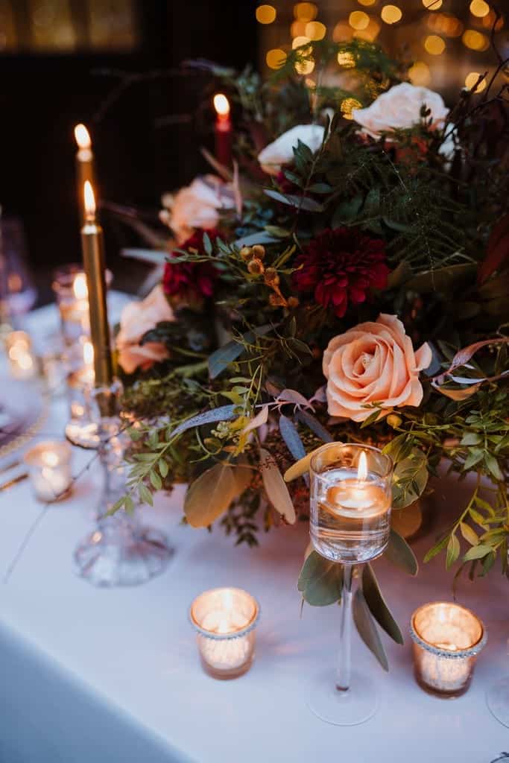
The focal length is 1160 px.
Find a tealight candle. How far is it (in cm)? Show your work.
Position in the image: (446, 647)
Edges: (445, 696), (446, 601)
Apparent size = sqrt((446 - 445)**2 + (696 - 601)**2) = 95 px
True size ~ 7.5 cm
Depth = focal length * true size / apparent size = 1160 * 7.5 / 95 = 91.6 cm
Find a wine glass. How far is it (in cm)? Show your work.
Position in the image: (349, 545)
Edges: (342, 724), (351, 445)
Apparent size = sqrt((351 - 342)**2 + (724 - 445)**2) = 279 px
True size ~ 20.1 cm
Depth = focal length * true size / apparent size = 1160 * 20.1 / 279 = 83.6 cm
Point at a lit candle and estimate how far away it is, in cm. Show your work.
Position in the image: (97, 291)
Edges: (88, 182), (104, 386)
Apparent size = sqrt((104 - 88)**2 + (386 - 182)**2) = 205 px
True size ~ 18.0 cm
Depth = focal length * true size / apparent size = 1160 * 18.0 / 205 = 101.9 cm
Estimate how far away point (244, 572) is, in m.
1.06
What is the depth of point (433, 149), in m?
1.00
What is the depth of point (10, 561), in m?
1.08
